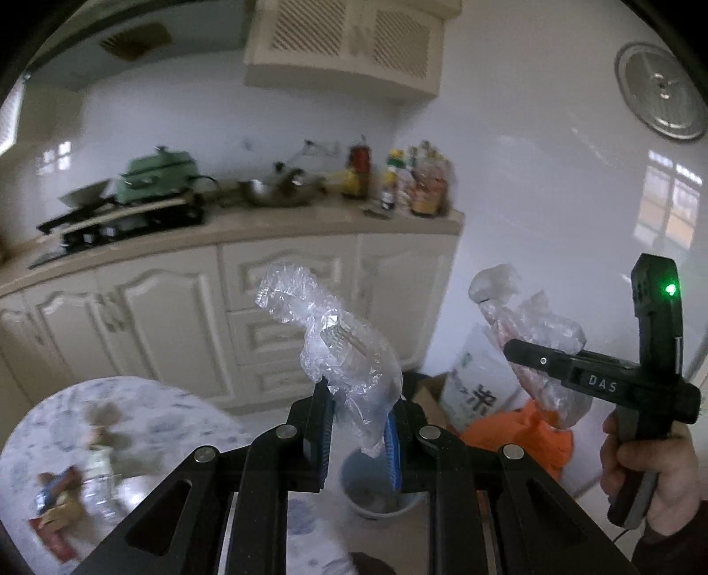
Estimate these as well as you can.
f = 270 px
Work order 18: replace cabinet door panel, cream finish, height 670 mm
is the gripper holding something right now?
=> Yes, crumpled clear plastic.
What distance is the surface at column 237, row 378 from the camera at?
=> about 94.2 cm
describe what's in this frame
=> A kitchen with cream cabinets, a counter with cookware and bottles, and a patterned table, seen past black gripper jaws pinching clear plastic while a hand holds another black device at the right.
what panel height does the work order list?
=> 670 mm
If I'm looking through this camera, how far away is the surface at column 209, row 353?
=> about 84.4 cm
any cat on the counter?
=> No, no cat there.
